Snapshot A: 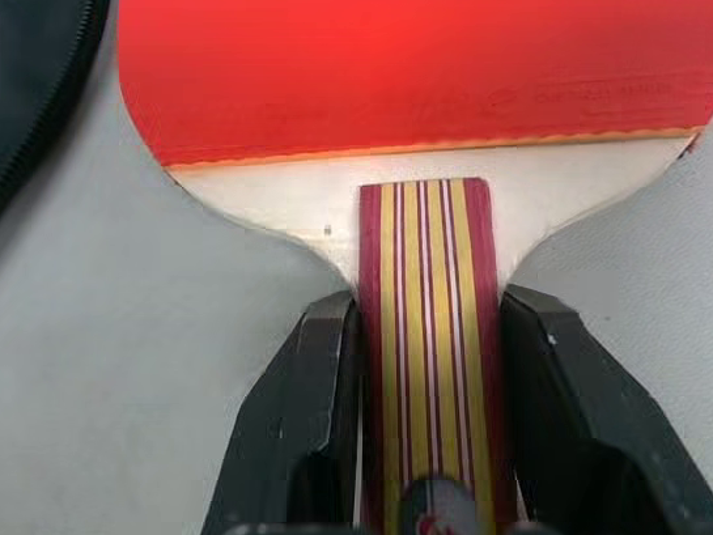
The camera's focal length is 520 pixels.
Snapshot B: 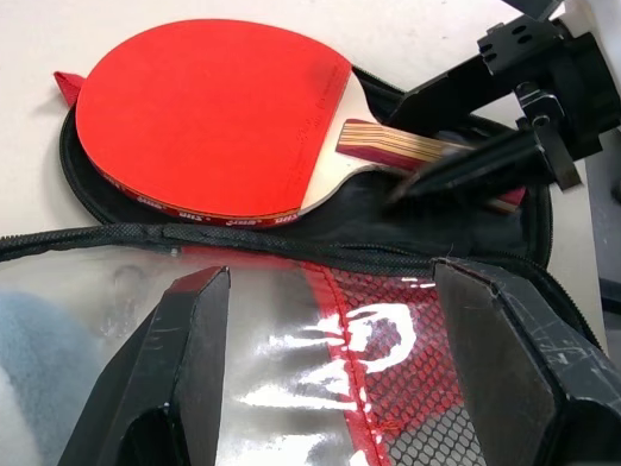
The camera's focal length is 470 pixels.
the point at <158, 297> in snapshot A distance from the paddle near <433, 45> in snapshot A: 82 mm
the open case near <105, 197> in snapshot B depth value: 216 mm
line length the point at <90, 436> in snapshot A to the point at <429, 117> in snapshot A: 97 mm
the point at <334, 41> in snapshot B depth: 309 mm
